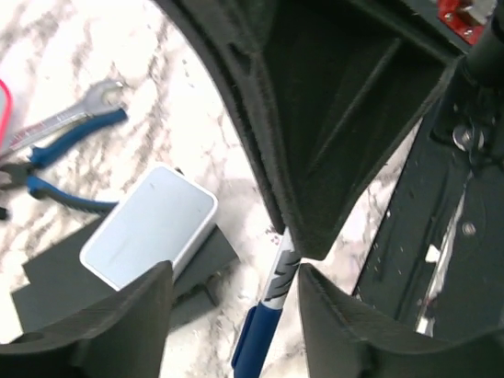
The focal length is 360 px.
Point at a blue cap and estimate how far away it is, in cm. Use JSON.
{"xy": [260, 333], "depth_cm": 15.4}
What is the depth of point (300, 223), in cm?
12.8
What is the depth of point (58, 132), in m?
0.40
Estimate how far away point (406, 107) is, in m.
0.11
